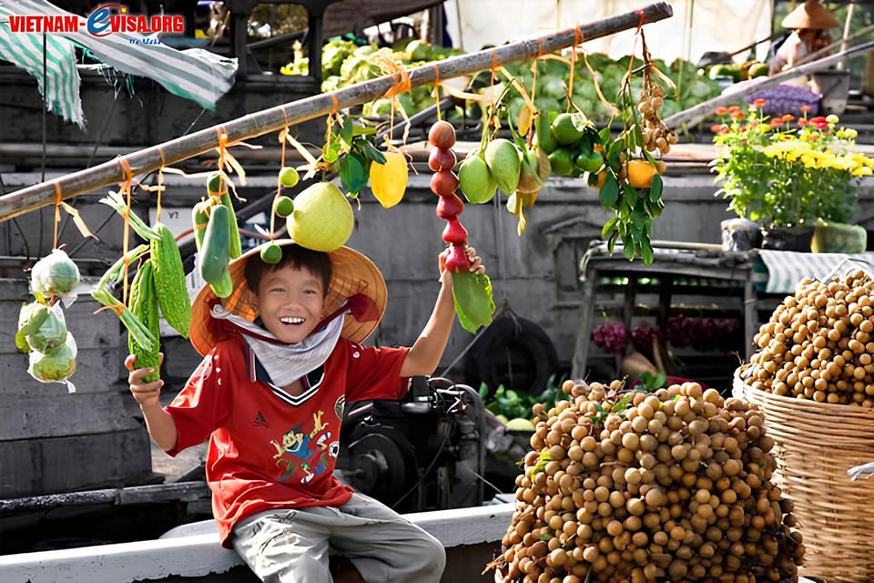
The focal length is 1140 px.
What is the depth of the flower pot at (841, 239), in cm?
714.1
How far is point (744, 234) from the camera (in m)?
7.113
